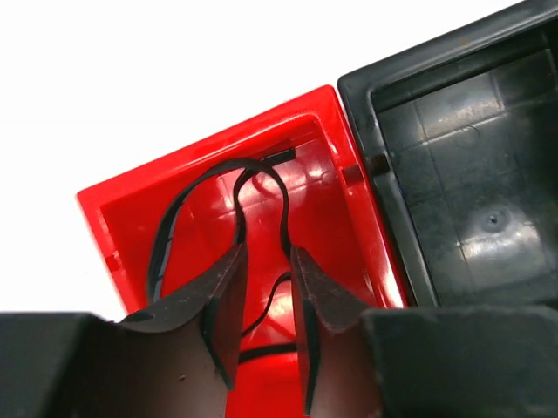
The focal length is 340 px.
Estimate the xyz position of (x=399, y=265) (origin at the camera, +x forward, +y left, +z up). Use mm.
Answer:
(130, -45, -20)

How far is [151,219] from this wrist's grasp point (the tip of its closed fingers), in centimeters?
6.3

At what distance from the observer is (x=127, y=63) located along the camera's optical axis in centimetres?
21.6

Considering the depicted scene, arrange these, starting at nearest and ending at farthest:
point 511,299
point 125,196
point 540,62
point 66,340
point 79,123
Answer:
point 66,340 < point 125,196 < point 540,62 < point 511,299 < point 79,123

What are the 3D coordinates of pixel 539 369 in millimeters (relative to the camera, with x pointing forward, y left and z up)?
(30, -23, -14)

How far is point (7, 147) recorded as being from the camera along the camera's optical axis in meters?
0.24

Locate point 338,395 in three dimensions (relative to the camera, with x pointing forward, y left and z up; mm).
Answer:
(52, -9, -28)

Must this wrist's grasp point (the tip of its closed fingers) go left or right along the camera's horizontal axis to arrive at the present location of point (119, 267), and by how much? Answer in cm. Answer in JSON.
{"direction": "left", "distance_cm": 6.6}

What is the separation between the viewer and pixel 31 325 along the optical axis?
33mm

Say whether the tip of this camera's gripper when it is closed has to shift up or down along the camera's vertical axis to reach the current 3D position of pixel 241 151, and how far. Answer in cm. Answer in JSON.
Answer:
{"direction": "up", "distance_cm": 4.2}

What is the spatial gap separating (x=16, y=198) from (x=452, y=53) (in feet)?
0.95

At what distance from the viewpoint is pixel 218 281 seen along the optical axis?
10.0 centimetres

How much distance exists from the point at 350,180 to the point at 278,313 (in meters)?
0.13

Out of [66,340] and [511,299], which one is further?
[511,299]

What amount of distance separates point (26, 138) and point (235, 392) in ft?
0.74

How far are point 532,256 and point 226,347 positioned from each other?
180 mm

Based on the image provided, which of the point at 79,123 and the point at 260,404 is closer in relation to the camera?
the point at 260,404

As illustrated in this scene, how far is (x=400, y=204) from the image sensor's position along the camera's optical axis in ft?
0.41

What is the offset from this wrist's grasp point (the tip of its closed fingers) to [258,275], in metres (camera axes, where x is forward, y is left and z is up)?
(0.071, 0.009, -0.024)

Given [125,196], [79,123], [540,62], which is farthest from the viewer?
[79,123]

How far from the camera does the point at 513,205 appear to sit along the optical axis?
18.5cm

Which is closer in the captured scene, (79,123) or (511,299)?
(511,299)

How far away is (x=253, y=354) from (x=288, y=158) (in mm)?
131

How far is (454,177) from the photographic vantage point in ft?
0.62

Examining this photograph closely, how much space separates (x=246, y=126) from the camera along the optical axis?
0.432ft

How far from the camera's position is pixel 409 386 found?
2.9cm

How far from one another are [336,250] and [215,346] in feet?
0.44
